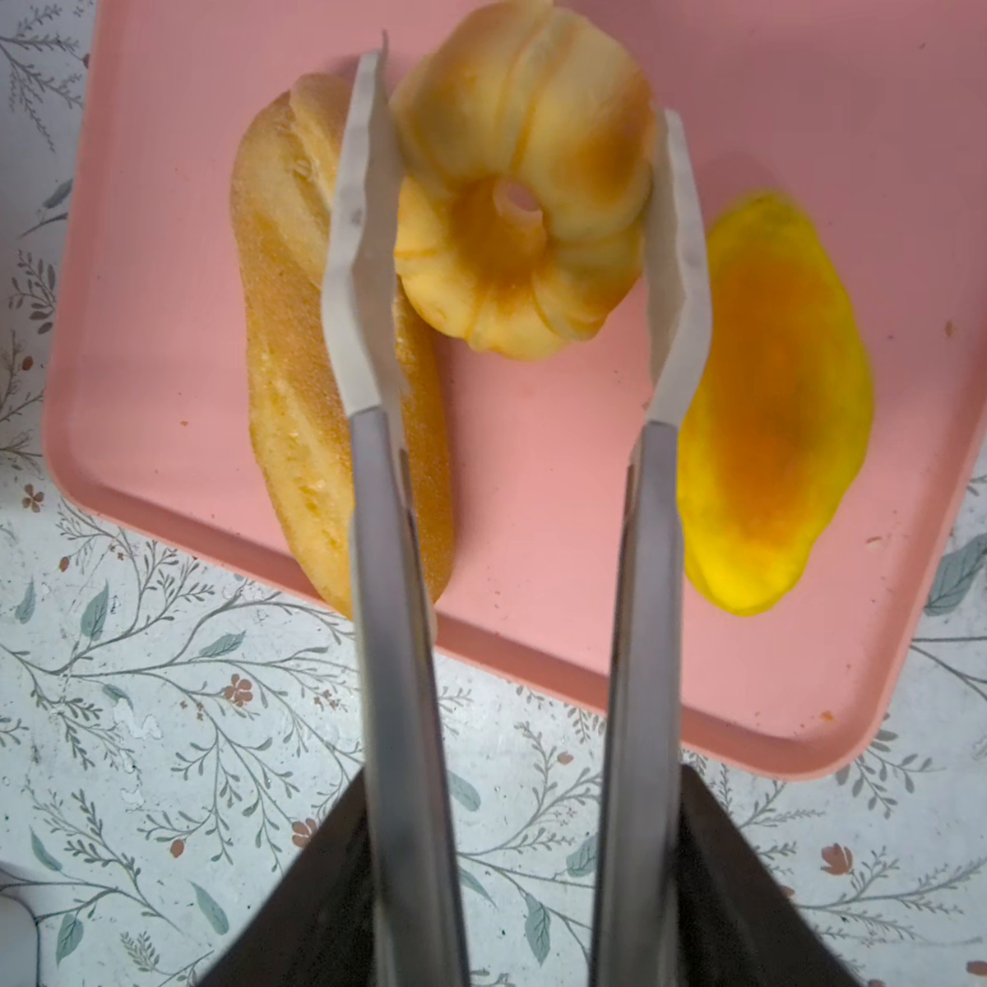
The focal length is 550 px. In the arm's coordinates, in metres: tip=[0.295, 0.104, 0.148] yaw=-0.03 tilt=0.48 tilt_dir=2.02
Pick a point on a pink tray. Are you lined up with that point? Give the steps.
Pink tray: at (915, 111)
Going straight down, the gripper lands at: (523, 795)
Error right in the image ≈ 0.107 m
Error up in the image ≈ 0.162 m
Image right, in the arm's axes = (cos(yaw), sin(yaw)) = (cos(-0.03), sin(-0.03)) = (1.000, -0.030)
Image up, in the arm's axes = (-sin(yaw), cos(yaw)) = (0.030, 1.000)
Move = error right × image right + error up × image up = 0.107 × (1.000, -0.030) + 0.162 × (0.030, 1.000) = (0.112, 0.159) m
Goal = tip + move = (0.295, 0.104) + (0.112, 0.159) = (0.407, 0.263) m
Distance to move = √(0.112² + 0.159²) = 0.194 m
Lined up (within 0.02 m)? 0.194 ≥ 0.02, so no
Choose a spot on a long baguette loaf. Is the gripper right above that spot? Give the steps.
Long baguette loaf: at (284, 169)
Going straight down, the gripper lands at: (523, 795)
Error right in the image ≈ -0.102 m
Error up in the image ≈ 0.146 m
Image right, in the arm's axes = (cos(yaw), sin(yaw)) = (cos(-0.03), sin(-0.03)) = (1.000, -0.030)
Image up, in the arm's axes = (-sin(yaw), cos(yaw)) = (0.030, 1.000)
Move = error right × image right + error up × image up = -0.102 × (1.000, -0.030) + 0.146 × (0.030, 1.000) = (-0.098, 0.149) m
Goal = tip + move = (0.295, 0.104) + (-0.098, 0.149) = (0.197, 0.253) m
Distance to move = √((-0.098)² + 0.149²) = 0.178 m
Lined up (within 0.02 m)? 0.178 ≥ 0.02, so no
